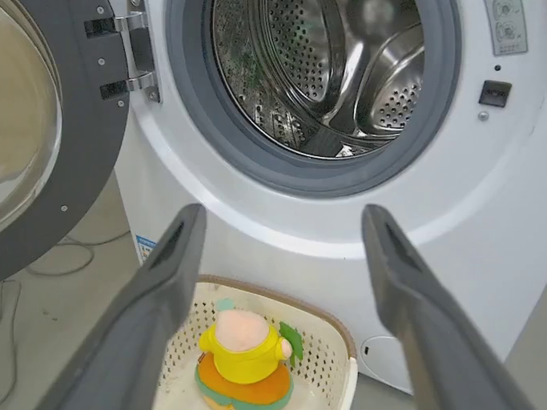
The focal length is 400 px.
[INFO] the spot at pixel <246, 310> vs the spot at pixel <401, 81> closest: The spot at pixel <246, 310>
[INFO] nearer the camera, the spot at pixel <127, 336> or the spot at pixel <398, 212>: The spot at pixel <127, 336>
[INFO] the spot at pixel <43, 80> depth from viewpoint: 0.401 m
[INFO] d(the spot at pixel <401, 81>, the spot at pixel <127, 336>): 0.783 m
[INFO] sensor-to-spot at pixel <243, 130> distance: 0.586 m
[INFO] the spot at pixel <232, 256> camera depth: 0.619 m
